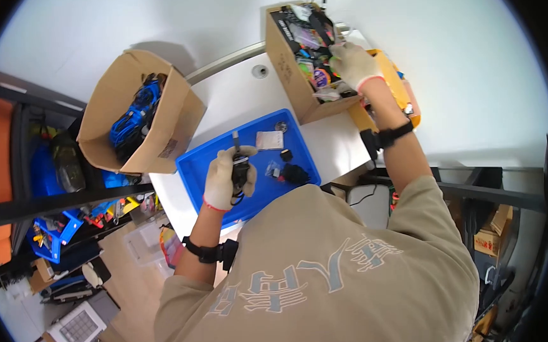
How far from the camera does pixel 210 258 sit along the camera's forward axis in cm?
36.6

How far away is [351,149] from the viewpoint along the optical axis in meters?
0.74

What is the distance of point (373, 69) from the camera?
1.077 feet

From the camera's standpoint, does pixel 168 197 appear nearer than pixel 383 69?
No

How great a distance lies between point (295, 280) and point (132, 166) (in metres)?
0.42

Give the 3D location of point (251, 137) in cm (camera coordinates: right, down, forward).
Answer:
(-7.9, -11.7, 67.6)

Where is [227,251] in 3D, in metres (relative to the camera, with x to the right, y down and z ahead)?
(-0.098, 0.171, 0.382)

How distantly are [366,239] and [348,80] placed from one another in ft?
1.03

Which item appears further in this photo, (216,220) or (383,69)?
(383,69)

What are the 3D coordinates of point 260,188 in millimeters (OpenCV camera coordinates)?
(-49, 60, 686)

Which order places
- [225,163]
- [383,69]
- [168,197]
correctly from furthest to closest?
[168,197] → [383,69] → [225,163]

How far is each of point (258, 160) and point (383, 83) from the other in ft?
1.59

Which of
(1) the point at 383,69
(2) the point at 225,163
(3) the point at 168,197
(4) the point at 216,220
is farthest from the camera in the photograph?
(3) the point at 168,197

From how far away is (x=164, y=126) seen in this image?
41.4cm

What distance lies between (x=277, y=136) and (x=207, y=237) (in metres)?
0.45

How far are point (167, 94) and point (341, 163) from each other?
24.67 inches

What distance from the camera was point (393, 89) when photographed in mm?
514

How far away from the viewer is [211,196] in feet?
1.12

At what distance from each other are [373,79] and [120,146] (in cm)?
68.4

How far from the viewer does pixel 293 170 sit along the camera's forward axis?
2.216 feet

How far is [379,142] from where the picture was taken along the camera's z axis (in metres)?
0.36

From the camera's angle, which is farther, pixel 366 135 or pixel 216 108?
pixel 216 108

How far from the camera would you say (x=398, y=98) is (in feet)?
1.71
